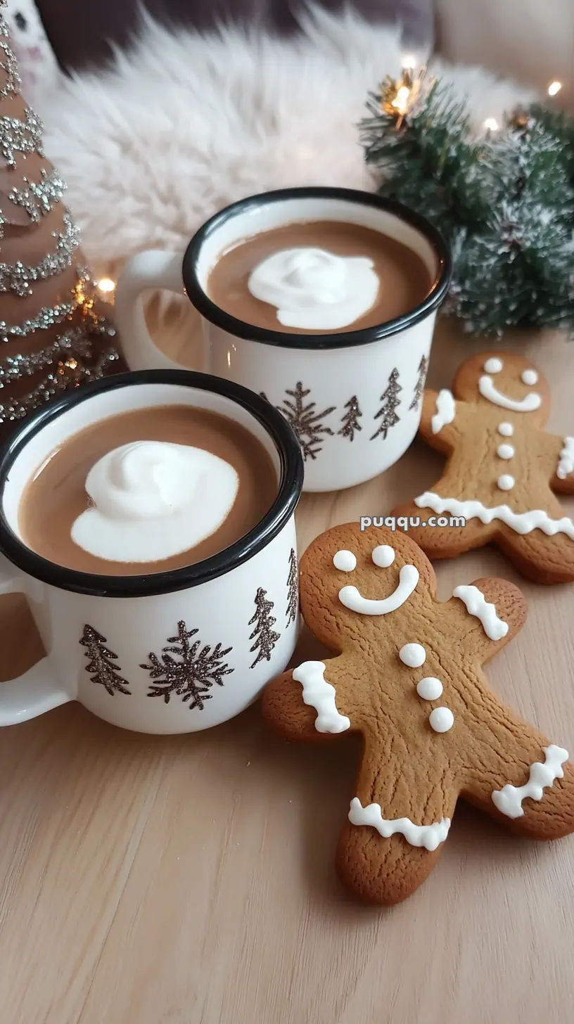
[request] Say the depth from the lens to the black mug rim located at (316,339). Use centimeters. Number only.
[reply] 35.1
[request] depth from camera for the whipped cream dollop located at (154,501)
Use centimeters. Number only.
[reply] 31.1
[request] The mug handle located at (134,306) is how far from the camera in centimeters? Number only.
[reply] 40.0
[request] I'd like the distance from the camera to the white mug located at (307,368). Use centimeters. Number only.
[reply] 36.0
